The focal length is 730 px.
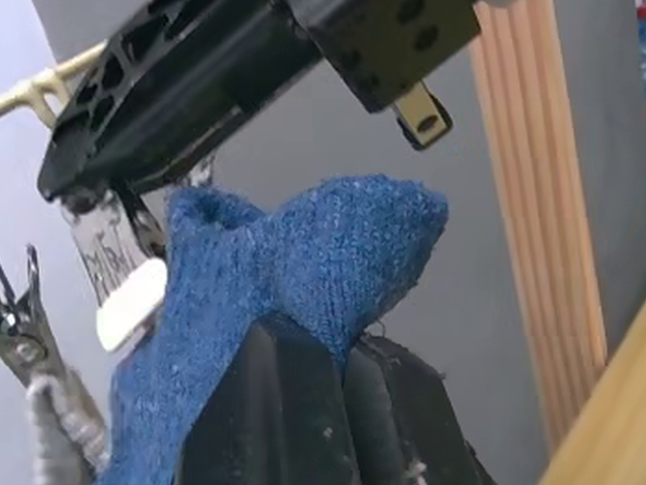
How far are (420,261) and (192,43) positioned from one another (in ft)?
0.236

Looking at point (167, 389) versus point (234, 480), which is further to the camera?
point (167, 389)

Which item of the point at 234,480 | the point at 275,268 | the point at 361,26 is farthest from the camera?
the point at 361,26

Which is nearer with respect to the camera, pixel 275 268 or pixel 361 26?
pixel 275 268

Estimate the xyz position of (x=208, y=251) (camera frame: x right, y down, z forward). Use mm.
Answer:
(-18, 2, 116)

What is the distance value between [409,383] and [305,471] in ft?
0.076

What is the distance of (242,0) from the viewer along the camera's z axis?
145 millimetres

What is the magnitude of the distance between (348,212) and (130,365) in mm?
48

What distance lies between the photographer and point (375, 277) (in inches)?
3.80

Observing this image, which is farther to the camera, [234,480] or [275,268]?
[275,268]

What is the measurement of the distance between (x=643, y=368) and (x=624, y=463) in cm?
8.0

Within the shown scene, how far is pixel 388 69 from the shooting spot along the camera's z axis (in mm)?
155

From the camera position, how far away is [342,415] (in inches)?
2.75

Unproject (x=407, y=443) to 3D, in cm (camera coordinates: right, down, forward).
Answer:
(0.8, 1.9, 6.9)

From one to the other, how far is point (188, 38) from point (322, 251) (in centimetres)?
6.7

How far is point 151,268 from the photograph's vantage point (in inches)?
6.03

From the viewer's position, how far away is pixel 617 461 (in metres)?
0.397

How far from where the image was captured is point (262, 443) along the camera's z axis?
0.064 meters

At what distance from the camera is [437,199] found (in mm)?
106

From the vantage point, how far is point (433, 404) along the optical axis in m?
0.078

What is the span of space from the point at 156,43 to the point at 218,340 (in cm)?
7.6

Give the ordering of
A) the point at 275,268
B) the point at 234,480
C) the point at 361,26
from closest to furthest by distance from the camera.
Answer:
the point at 234,480 → the point at 275,268 → the point at 361,26

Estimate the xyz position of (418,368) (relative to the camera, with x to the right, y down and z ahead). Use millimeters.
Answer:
(11, 15, 86)
